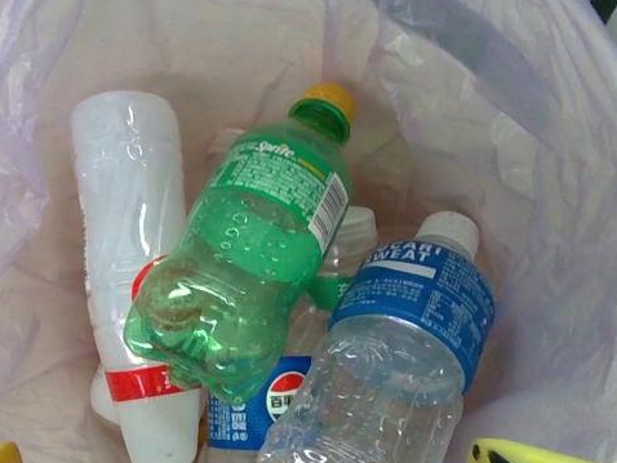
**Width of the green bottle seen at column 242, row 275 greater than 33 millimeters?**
yep

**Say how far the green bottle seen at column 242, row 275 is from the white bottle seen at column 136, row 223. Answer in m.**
They're about 0.070 meters apart.

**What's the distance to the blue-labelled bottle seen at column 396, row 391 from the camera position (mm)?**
Roughly 186 millimeters.

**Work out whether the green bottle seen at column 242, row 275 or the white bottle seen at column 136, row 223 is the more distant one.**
I'd go with the white bottle.

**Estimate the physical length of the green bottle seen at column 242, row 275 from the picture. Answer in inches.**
Probably 6.4 inches.

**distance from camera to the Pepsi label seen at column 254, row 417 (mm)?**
230 millimeters or so.

